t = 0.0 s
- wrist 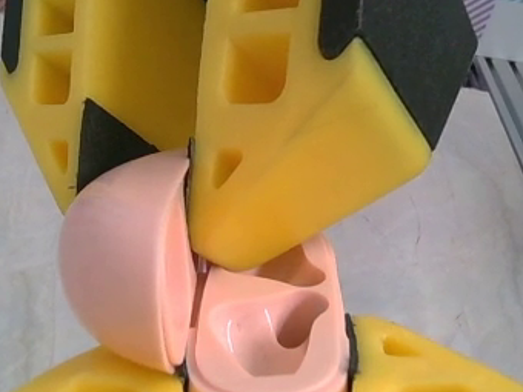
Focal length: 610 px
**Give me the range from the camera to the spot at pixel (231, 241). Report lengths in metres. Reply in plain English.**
The spot at pixel (231, 241) sits about 0.088 meters away.

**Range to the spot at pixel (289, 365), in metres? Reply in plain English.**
Roughly 0.077 meters.

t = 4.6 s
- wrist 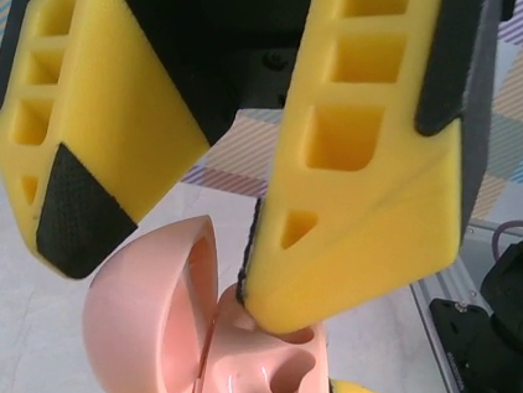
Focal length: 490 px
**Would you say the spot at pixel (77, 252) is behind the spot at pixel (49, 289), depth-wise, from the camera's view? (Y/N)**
N.

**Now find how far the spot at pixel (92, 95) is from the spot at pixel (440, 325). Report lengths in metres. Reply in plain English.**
About 0.498 meters apart.

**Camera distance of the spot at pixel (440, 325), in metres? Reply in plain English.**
Roughly 0.512 meters.

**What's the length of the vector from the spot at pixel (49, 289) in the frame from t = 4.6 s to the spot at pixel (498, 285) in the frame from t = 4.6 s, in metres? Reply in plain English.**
Roughly 0.395 meters.

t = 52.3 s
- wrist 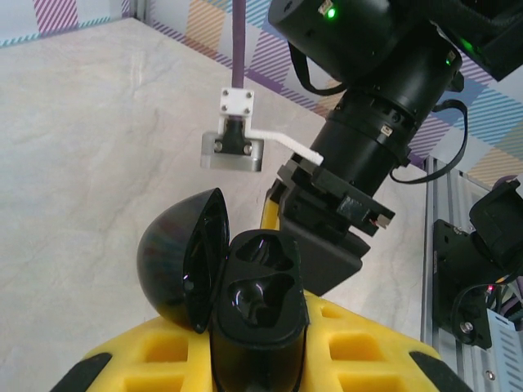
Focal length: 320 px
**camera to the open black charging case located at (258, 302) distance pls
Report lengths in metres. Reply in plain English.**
About 0.076 meters from the camera.

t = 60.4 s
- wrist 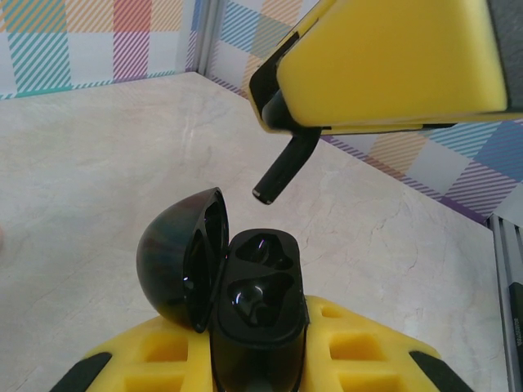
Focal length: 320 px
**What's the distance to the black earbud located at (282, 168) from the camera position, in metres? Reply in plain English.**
Close to 0.083 meters.

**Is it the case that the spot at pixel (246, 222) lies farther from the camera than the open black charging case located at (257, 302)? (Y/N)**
Y.

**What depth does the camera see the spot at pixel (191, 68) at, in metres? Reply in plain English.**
Close to 0.816 meters.

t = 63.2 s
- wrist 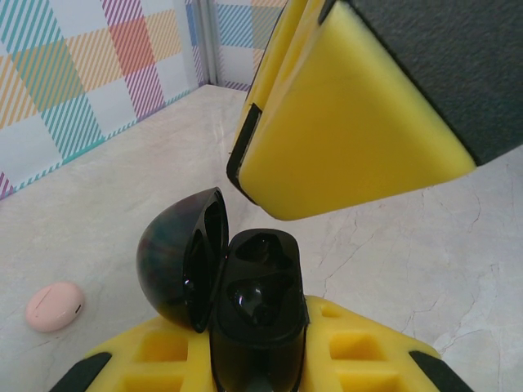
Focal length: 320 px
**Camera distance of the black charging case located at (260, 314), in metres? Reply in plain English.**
I'd estimate 0.073 meters.

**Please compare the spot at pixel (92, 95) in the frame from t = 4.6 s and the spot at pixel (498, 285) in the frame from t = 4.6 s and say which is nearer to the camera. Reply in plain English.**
Should be the spot at pixel (92, 95) in the frame from t = 4.6 s.

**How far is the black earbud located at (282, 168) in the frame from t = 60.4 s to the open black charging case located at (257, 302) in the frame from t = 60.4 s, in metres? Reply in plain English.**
Around 0.034 meters, point to point.

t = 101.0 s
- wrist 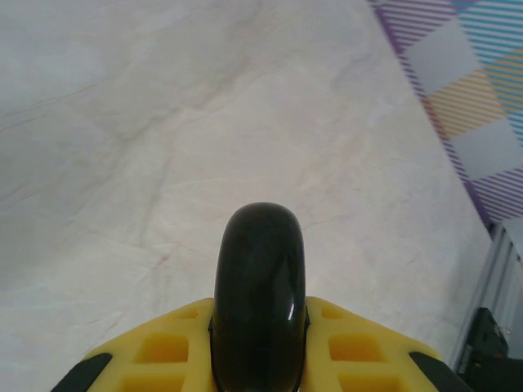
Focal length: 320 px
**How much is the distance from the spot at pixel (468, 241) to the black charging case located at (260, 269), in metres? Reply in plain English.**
Straight line: 0.519 meters.

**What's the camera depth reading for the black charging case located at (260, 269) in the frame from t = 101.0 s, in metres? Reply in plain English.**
It's 0.064 meters away.

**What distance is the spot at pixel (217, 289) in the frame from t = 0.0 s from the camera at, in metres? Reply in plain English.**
Around 0.083 meters.

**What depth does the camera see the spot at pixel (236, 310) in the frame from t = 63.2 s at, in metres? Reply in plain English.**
The depth is 0.069 meters.

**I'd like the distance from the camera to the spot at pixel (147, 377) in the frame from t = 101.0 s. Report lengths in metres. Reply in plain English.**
Somewhere near 0.054 meters.

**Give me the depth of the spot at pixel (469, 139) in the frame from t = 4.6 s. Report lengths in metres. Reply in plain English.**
It's roughly 0.066 meters from the lens.

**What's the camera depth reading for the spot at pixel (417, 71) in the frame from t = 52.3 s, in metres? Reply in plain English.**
About 0.194 meters from the camera.

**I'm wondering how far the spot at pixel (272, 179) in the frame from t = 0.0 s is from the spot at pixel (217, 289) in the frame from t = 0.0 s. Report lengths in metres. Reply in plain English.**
Around 0.017 meters, point to point.

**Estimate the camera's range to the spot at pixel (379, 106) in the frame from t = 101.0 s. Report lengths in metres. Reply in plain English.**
Approximately 0.424 meters.

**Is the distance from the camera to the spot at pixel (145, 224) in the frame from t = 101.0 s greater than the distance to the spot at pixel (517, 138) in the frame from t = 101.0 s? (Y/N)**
N.

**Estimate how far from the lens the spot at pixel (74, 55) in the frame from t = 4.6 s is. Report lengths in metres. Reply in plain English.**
Somewhere near 0.095 meters.

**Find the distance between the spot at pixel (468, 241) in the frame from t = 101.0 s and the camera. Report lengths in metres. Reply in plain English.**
0.474 meters or so.

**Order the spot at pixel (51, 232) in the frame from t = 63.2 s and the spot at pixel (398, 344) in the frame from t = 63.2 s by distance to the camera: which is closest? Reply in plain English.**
The spot at pixel (398, 344) in the frame from t = 63.2 s, I think.

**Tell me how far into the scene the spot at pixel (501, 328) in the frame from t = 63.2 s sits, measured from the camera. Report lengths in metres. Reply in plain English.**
About 0.285 meters from the camera.

